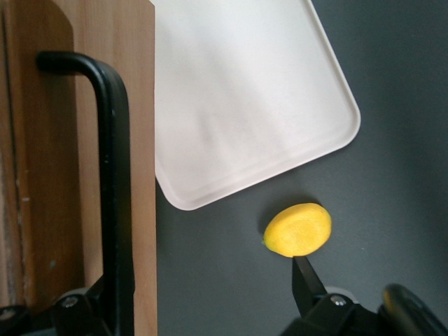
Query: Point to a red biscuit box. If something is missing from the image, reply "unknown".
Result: unknown
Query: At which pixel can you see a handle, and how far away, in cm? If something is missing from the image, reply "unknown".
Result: column 115, row 188, 10.5 centimetres
